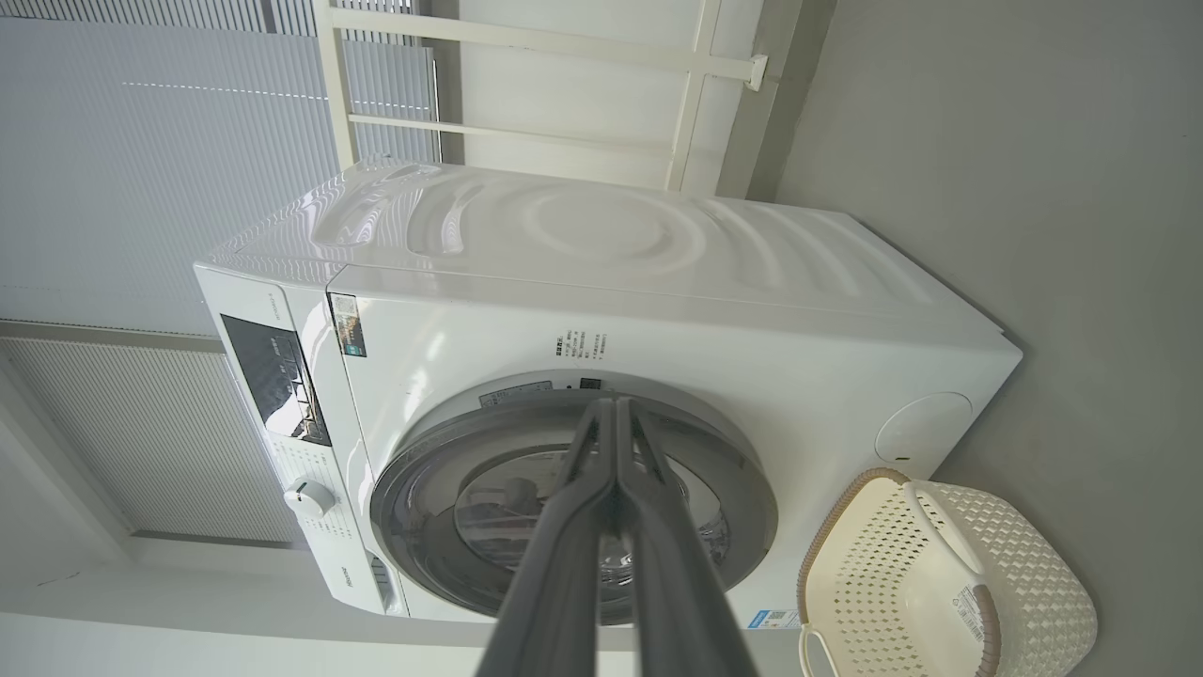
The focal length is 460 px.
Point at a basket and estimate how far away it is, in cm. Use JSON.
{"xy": [1024, 564], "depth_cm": 39.9}
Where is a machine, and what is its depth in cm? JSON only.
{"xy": [658, 310], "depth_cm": 44.4}
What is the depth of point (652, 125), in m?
1.228
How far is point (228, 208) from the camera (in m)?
1.320
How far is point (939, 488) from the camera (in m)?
0.469
